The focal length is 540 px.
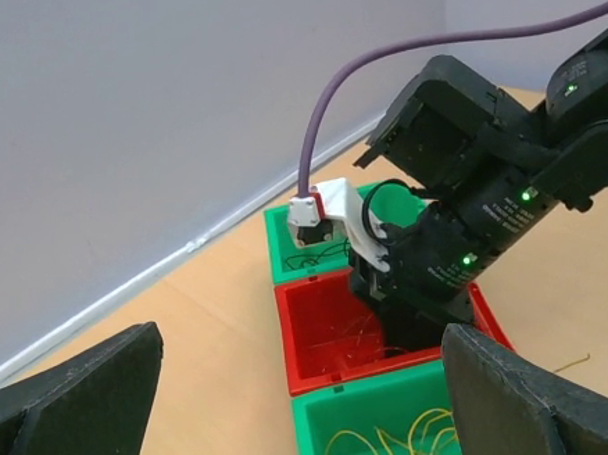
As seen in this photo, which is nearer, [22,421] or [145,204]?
[22,421]

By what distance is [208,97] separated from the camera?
0.66m

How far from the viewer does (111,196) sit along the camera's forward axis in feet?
2.00

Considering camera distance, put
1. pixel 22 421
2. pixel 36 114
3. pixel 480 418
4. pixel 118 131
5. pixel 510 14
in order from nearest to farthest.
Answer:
pixel 22 421 < pixel 480 418 < pixel 36 114 < pixel 118 131 < pixel 510 14

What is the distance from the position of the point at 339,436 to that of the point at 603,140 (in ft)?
0.86

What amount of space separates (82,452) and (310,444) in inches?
10.32

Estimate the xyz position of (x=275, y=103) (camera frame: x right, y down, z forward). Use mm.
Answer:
(-37, -161, 729)

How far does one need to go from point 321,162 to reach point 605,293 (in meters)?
0.43

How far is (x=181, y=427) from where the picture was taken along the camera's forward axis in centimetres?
46.2

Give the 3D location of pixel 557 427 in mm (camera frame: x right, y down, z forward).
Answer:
(38, 30, 78)

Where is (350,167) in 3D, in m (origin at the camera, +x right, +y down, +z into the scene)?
(0.066, -0.083, 0.772)

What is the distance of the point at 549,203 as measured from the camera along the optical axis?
32.7 centimetres

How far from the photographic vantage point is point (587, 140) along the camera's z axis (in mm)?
290

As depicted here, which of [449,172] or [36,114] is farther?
[36,114]

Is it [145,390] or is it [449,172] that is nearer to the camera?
[145,390]

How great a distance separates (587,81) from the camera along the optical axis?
29.6cm

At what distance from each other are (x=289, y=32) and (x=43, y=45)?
0.986 feet

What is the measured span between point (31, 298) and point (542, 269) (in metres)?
0.53

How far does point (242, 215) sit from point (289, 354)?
0.35 m

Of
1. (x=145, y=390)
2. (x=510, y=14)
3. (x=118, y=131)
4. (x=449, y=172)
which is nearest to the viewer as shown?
(x=145, y=390)

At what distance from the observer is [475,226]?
342 millimetres

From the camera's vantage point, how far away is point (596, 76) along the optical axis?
291mm

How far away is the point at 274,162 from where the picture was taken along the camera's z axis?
0.76 m
